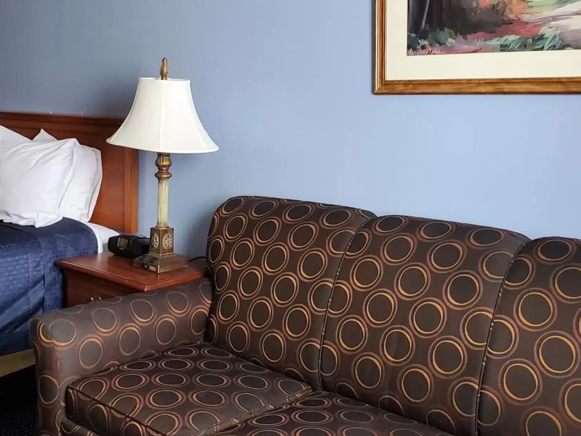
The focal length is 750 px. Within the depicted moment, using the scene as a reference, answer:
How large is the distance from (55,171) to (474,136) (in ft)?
5.73

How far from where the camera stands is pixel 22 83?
3649mm

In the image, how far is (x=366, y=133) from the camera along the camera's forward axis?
248 centimetres

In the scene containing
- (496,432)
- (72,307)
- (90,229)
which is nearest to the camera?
(496,432)

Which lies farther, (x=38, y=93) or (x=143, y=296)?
(x=38, y=93)

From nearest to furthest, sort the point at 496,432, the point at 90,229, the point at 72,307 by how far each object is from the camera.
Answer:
the point at 496,432 → the point at 72,307 → the point at 90,229

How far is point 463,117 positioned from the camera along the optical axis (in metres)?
2.28

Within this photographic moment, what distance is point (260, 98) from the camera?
2727mm

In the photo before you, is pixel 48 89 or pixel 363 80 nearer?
pixel 363 80

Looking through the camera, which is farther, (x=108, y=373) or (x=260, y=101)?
(x=260, y=101)

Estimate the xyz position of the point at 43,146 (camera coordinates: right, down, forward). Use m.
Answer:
(-1.08, -0.31, 3.19)

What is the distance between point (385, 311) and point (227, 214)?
28.8 inches

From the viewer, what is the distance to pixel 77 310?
221 cm

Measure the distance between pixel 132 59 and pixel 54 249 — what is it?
2.87 ft

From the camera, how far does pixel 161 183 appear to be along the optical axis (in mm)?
2737

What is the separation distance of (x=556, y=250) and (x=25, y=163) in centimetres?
217

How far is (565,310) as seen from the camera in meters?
1.87

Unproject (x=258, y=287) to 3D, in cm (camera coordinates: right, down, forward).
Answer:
(-10, 22, 241)

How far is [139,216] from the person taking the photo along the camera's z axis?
317 cm

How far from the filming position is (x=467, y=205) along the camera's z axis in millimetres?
2310

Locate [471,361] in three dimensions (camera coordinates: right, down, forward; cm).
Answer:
(45, 35, 196)

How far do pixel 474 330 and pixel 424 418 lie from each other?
0.85 ft

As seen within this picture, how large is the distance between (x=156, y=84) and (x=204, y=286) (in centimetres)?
72
